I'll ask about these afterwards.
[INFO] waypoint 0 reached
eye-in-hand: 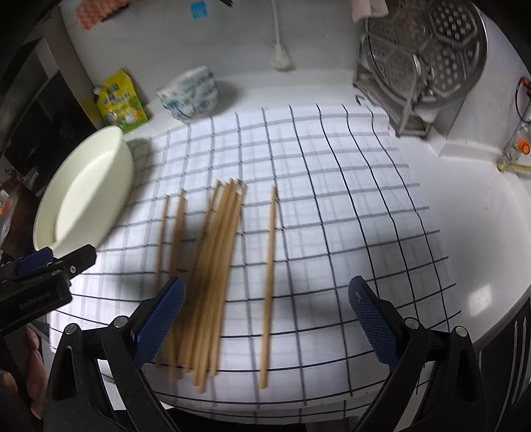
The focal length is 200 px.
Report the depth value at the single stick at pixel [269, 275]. ~8.5 in.
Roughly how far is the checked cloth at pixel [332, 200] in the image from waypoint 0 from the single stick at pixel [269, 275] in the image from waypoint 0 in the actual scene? ~4.9 in.
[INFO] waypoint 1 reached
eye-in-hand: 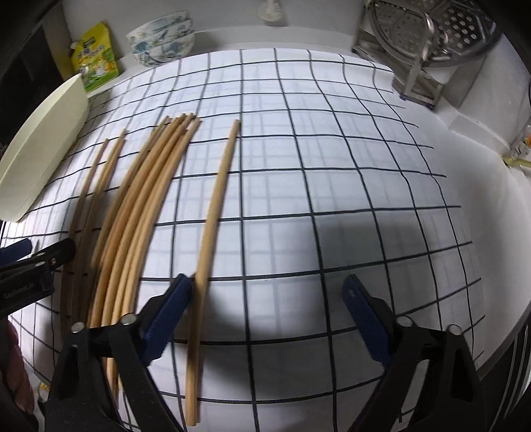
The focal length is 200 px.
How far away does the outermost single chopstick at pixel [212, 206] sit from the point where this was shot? ~5.3 in.
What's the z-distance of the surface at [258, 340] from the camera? ~4.1 in.
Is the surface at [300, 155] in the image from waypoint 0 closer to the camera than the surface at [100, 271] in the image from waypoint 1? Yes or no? No.
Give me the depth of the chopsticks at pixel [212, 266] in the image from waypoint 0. ~8.8 in.
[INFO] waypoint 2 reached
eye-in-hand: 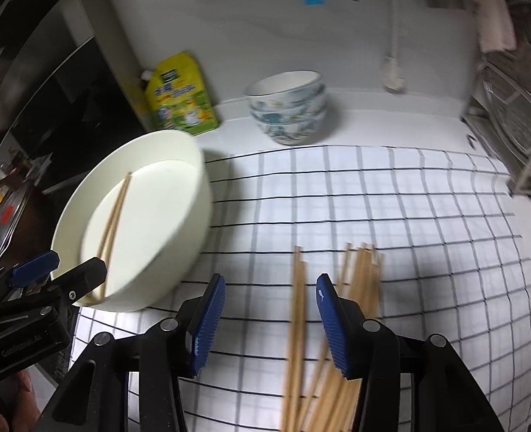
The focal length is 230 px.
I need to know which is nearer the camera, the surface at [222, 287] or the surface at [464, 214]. The surface at [222, 287].
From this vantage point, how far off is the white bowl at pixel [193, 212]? ~9.0 in.
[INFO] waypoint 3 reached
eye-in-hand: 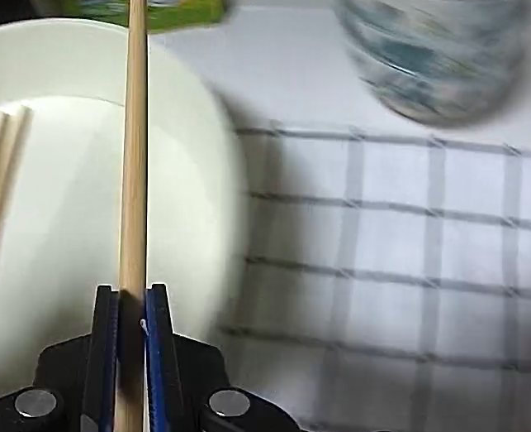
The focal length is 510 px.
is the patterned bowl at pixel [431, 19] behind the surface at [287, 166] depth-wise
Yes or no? No.
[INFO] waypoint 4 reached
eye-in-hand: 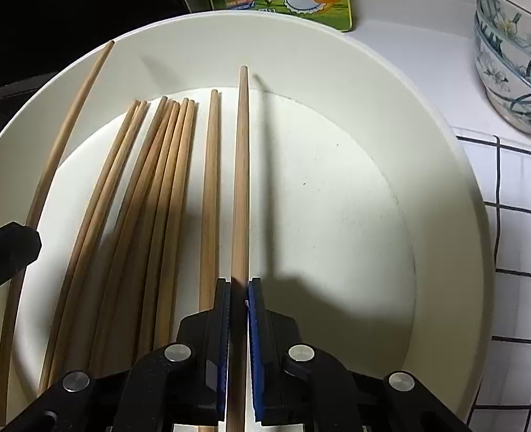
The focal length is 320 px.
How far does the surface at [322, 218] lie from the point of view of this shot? ~6.3 in.
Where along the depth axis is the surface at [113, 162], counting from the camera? ~7.7 in.
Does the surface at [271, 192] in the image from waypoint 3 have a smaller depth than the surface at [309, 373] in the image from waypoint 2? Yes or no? No.
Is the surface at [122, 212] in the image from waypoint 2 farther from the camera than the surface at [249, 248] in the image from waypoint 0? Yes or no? Yes.
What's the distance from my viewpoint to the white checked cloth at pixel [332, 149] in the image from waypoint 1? ~6.3 in.
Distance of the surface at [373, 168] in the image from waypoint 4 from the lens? ~6.5 in.
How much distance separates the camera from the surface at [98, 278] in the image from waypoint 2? ~4.8 in.
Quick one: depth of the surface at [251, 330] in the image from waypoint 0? ~7.6 in.
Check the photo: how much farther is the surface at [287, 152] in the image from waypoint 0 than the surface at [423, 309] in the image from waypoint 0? ~4.9 in.
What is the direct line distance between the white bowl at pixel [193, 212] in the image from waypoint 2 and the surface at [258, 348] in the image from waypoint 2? ~6.0 in.
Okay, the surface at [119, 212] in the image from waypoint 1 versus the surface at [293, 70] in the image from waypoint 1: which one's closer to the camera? The surface at [119, 212] in the image from waypoint 1.
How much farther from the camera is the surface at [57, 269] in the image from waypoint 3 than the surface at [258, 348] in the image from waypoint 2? 1.5 in.
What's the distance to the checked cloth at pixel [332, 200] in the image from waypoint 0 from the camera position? ~9.9 in.
